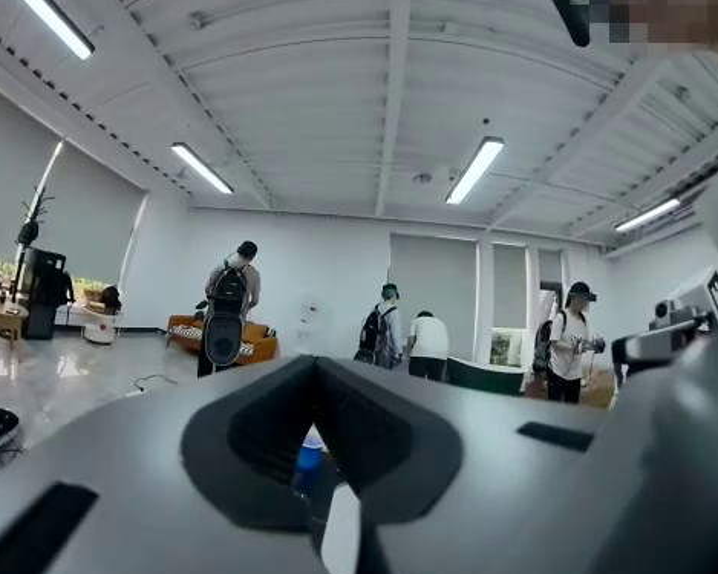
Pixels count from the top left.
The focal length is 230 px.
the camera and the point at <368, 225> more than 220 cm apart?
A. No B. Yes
B
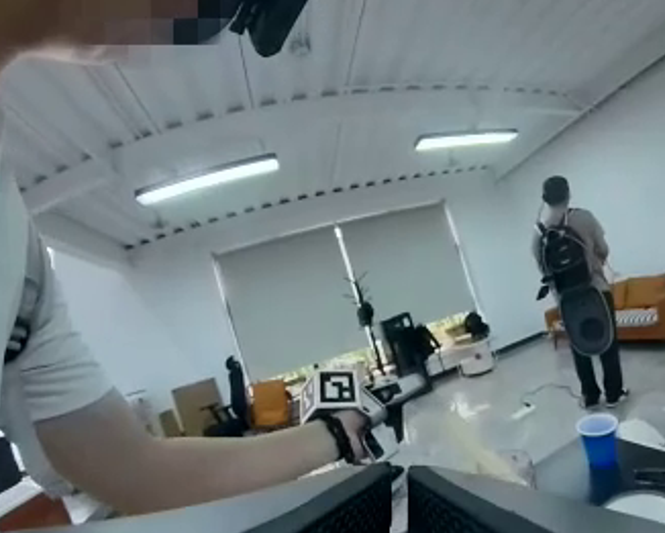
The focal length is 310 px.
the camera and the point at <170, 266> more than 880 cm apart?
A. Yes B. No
B
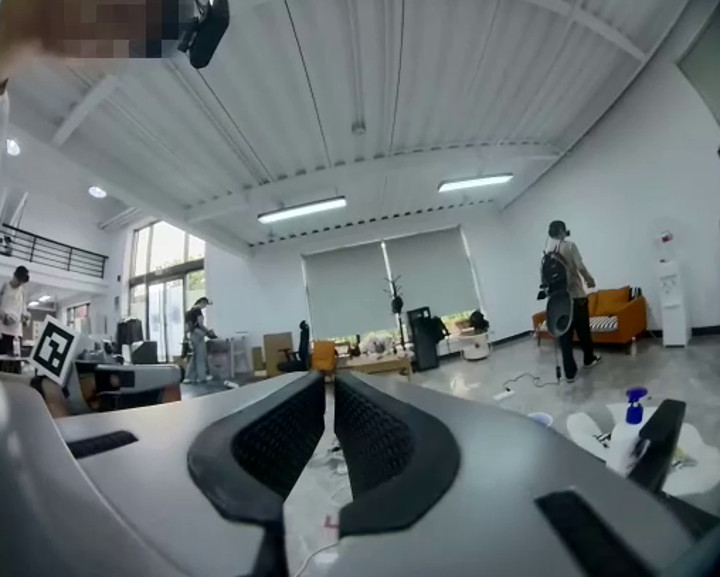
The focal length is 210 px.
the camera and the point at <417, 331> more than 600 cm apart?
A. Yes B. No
B
